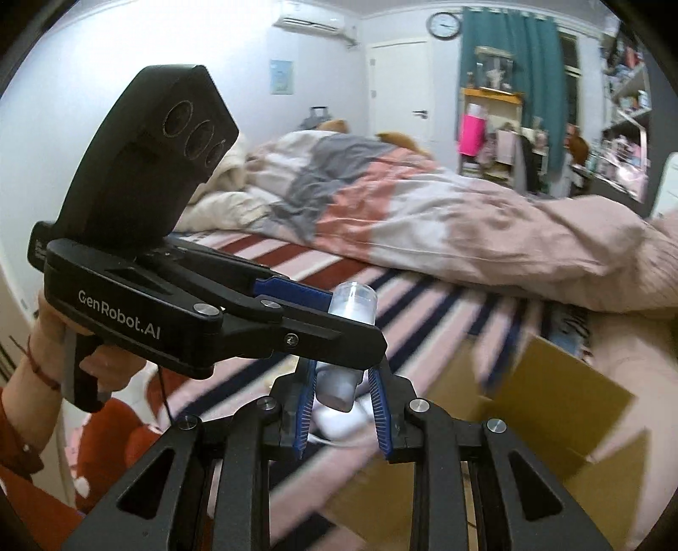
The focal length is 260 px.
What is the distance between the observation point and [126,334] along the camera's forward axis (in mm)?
45

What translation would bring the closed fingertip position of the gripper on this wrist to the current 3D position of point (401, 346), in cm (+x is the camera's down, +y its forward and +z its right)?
(5.1, 25.0, 9.5)

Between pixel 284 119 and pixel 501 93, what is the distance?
7.140 feet

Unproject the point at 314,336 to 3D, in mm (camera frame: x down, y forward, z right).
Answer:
(14, 77, -7)

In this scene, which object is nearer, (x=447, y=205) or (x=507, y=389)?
(x=507, y=389)

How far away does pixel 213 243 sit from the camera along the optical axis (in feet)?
2.201

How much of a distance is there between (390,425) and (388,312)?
37.7 cm

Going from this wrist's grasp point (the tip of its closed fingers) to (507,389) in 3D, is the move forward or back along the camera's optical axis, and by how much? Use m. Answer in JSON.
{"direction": "forward", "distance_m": 0.041}

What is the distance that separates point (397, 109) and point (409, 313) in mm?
3216

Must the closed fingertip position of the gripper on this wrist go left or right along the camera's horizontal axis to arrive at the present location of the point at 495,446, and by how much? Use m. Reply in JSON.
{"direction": "right", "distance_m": 0.045}

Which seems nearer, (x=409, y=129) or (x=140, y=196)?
(x=140, y=196)

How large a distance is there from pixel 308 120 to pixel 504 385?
8.562 ft

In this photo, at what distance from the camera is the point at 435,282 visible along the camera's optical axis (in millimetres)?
517

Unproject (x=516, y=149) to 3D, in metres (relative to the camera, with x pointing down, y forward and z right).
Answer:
(-0.978, 1.313, 1.256)

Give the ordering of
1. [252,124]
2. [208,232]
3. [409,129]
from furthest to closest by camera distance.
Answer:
[409,129] → [252,124] → [208,232]

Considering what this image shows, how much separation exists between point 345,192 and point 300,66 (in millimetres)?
2550

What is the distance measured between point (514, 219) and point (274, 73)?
8.653 feet

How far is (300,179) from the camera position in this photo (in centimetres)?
70.8

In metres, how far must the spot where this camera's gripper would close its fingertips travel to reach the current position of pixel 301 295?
0.039

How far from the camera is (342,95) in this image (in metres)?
2.501

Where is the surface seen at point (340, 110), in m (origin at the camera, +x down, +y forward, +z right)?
(-2.128, 2.591, 0.042)

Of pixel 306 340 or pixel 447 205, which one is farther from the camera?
pixel 447 205

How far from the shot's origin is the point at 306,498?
0.674 ft

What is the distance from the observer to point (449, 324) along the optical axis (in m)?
0.413

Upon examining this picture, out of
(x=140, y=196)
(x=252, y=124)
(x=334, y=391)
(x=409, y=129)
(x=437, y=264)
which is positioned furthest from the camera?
(x=409, y=129)

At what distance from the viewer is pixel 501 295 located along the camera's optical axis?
0.472 meters

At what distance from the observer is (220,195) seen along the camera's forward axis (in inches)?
27.25
